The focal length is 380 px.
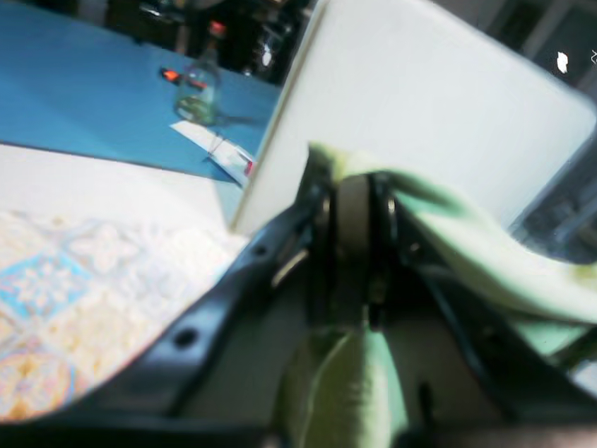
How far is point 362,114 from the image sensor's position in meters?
0.608

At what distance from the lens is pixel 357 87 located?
0.575 m

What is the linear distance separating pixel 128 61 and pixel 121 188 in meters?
0.560

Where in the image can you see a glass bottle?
(197, 92)

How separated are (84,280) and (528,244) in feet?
3.920

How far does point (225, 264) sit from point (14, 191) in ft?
1.034

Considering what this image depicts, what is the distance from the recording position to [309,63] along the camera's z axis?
1.771ft

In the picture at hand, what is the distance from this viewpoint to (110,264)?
56.7 centimetres

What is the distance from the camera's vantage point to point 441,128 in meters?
0.667

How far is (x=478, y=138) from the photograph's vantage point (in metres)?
0.706

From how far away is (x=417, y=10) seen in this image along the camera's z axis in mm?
523

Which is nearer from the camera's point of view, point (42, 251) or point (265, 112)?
point (42, 251)

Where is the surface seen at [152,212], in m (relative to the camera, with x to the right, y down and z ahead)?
(-0.237, -0.020, 0.671)

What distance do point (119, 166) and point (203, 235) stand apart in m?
0.213

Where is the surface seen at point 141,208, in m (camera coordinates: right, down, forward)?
(-0.254, -0.027, 0.672)

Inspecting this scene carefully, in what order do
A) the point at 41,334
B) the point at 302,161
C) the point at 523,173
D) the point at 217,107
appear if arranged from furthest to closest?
the point at 217,107, the point at 523,173, the point at 302,161, the point at 41,334

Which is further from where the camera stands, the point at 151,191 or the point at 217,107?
the point at 217,107

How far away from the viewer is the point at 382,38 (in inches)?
21.14
